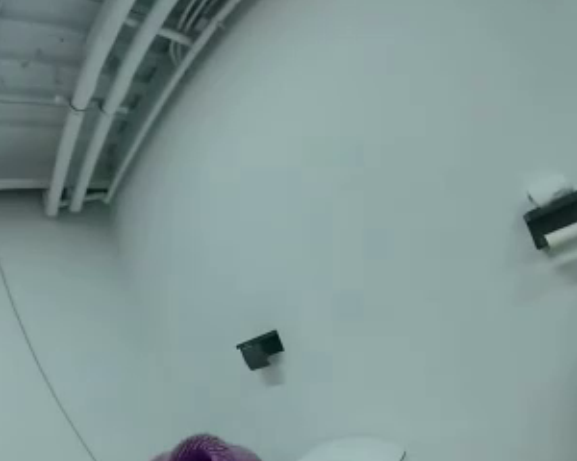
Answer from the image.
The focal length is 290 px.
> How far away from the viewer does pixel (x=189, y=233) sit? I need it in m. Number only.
1.580
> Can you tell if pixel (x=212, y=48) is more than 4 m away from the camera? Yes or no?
no
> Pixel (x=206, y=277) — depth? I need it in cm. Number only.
149.0
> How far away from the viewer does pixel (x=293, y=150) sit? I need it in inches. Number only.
47.8
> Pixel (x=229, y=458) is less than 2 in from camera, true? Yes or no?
no
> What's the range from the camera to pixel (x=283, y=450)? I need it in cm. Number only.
114.9
